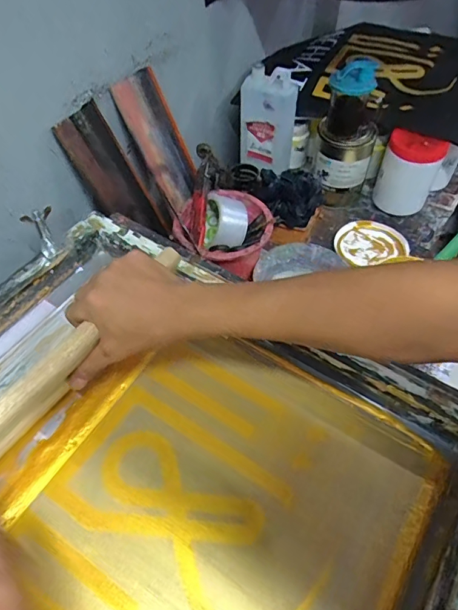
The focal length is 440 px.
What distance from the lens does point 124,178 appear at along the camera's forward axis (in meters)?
0.712

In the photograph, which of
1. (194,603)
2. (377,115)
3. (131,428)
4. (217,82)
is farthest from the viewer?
(217,82)

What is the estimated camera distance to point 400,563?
37.8cm

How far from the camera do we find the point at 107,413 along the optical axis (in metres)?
0.455

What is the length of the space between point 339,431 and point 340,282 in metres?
0.183

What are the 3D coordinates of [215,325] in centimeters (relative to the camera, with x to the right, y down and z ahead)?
(-1.2, 1.8, 37.9)

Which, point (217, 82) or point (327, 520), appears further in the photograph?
point (217, 82)

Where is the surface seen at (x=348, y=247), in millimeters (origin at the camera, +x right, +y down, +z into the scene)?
(221, -105, 818)

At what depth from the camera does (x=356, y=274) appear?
34.3cm

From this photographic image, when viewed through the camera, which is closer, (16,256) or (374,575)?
(374,575)

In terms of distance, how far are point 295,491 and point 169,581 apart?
13.9 cm

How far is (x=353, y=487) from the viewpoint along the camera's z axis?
0.419m

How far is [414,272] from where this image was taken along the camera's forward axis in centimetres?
31.5

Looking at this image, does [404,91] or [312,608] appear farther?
[404,91]

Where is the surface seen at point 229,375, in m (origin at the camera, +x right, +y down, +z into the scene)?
(0.001, 0.080, 0.490)

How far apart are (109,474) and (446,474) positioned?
12.90 inches

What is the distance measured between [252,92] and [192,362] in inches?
22.74

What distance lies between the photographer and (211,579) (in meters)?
0.369

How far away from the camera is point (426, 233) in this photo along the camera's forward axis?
0.856m

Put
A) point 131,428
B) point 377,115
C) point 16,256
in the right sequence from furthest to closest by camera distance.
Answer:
point 377,115, point 16,256, point 131,428

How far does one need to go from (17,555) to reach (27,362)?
0.661 feet

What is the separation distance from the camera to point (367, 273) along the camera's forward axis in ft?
1.110

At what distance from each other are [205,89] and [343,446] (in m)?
0.786
